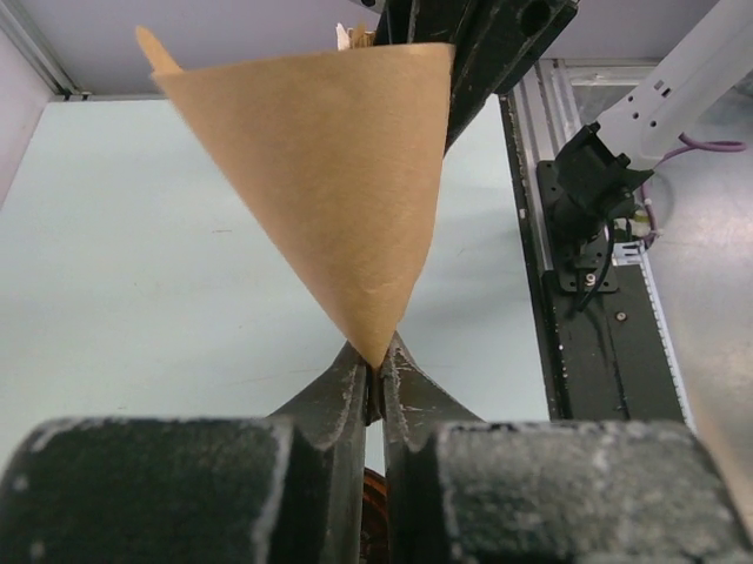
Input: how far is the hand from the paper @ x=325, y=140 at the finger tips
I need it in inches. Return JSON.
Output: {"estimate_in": 3}
